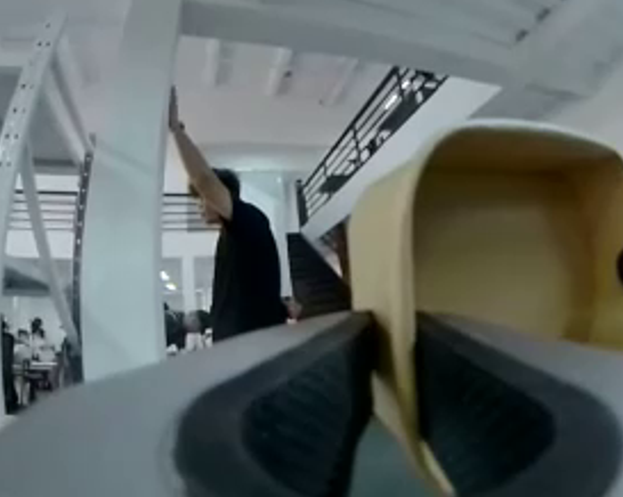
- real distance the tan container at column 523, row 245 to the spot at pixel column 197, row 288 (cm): 591
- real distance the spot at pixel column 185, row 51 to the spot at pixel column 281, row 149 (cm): 254
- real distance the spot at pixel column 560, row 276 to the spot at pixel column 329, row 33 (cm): 170
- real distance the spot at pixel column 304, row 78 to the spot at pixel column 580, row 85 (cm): 480
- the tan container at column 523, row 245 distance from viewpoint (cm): 15
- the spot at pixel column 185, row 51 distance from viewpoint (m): 4.87
